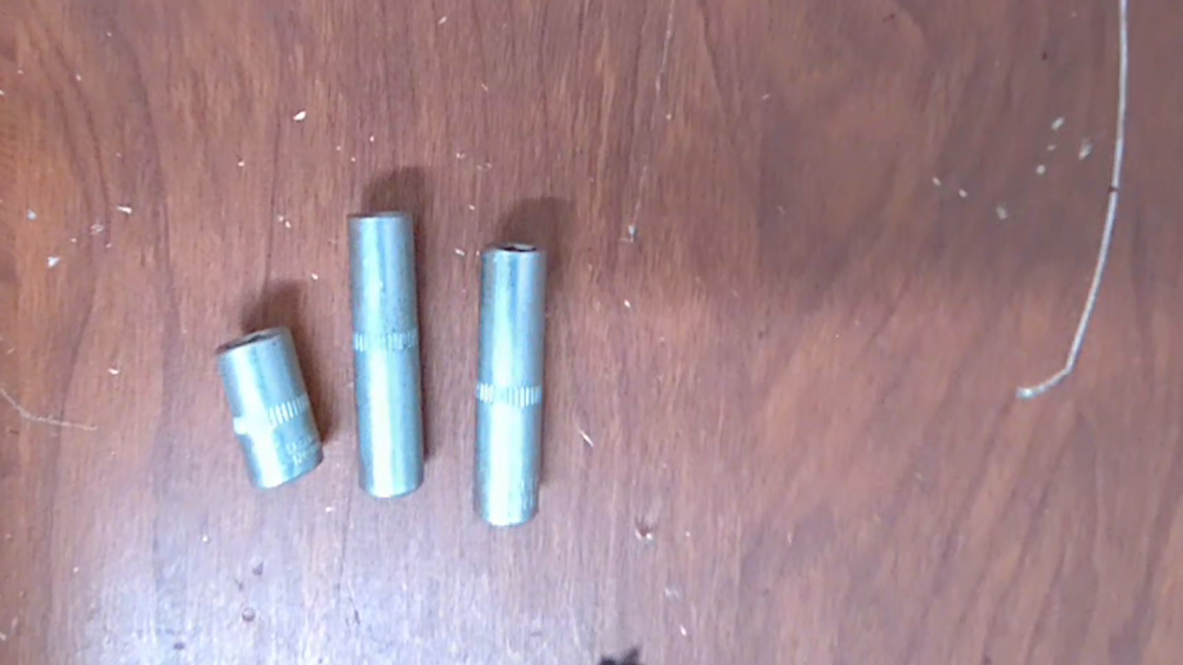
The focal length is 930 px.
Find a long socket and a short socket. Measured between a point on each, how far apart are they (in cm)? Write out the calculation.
Long socket: at (518, 270), depth ≈ 15.7 cm
Short socket: at (259, 368), depth ≈ 16.2 cm
Gap across the image ≈ 4.8 cm
Depth gap = 16.2 − 15.7 = 0.5 cm
Straight-line distance = √(gap across the image² + depth gap²) = √(4.8² + 0.5²) = 4.8 cm
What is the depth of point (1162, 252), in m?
0.156
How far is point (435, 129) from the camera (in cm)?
16.7
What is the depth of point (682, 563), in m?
0.168
